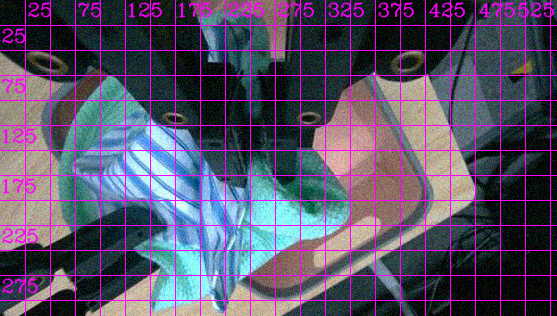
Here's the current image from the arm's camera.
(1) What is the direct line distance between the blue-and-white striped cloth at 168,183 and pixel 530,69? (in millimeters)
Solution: 1424
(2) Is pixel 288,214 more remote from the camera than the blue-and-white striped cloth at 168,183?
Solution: no
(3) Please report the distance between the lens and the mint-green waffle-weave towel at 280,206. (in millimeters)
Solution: 91
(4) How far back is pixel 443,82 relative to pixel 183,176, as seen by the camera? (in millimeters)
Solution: 939
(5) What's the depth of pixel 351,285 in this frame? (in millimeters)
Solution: 1562
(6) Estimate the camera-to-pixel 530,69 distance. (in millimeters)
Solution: 1072
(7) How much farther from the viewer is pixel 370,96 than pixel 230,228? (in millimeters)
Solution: 95
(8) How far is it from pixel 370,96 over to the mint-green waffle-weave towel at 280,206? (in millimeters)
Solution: 144
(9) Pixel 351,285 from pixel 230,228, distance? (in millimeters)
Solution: 1655
